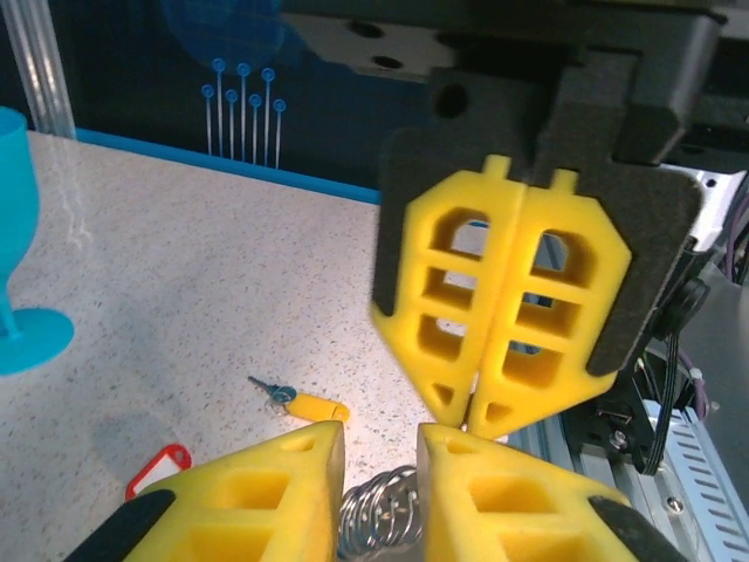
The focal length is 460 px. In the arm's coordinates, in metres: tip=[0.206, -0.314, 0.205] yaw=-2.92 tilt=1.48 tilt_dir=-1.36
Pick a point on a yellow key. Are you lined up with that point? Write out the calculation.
Yellow key: at (314, 405)
Where the gripper would land if it went straight down: below the image
Gap right in the image ≈ -0.024 m
Gap up in the image ≈ 0.172 m
Image right, in the arm's axes = (cos(yaw), sin(yaw)) = (cos(-2.92), sin(-2.92)) = (-0.976, -0.220)
Image up, in the arm's axes = (-sin(yaw), cos(yaw)) = (0.220, -0.976)
Move = gap right × image right + gap up × image up = -0.024 × (-0.976, -0.220) + 0.172 × (0.220, -0.976) = (0.061, -0.163) m
New position = tip + move = (0.206, -0.314) + (0.061, -0.163) = (0.267, -0.477) m
Distance to move = √(0.061² + (-0.163)²) = 0.174 m
Lined up (within 0.02 m)? 0.174 ≥ 0.02, so no
